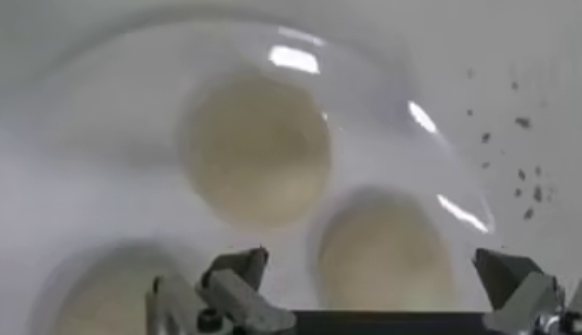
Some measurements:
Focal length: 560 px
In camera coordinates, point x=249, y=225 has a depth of 0.311 metres.
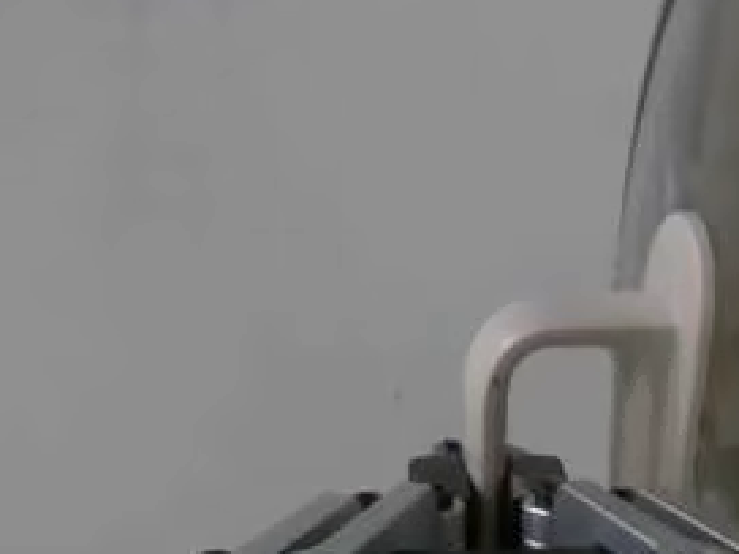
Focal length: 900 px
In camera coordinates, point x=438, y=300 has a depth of 0.531 metres.
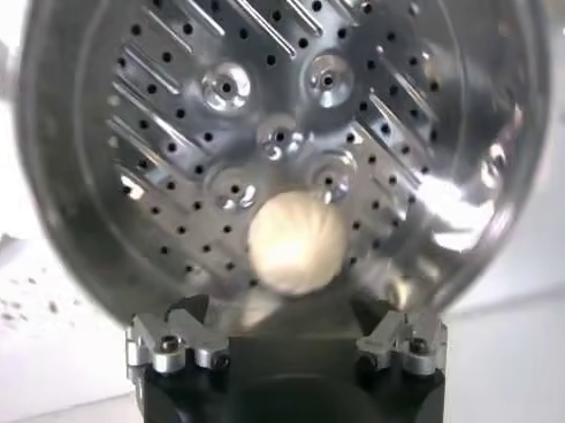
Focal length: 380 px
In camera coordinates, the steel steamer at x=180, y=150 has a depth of 0.274 metres.
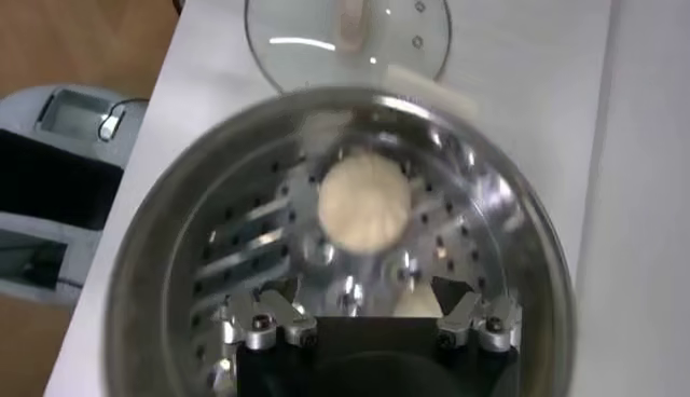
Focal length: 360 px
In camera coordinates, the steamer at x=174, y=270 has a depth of 0.267 metres.
